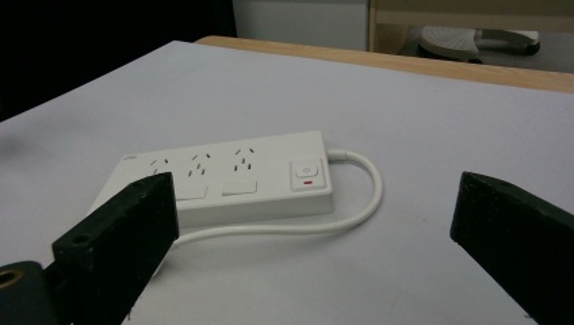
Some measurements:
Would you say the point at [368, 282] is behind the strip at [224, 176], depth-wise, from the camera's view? nope
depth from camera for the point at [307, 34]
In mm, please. 1525 mm
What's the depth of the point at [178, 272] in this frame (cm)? 22.4 cm
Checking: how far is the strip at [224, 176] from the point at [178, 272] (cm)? 8.6 cm
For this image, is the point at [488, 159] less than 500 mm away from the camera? yep
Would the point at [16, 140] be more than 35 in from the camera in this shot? nope
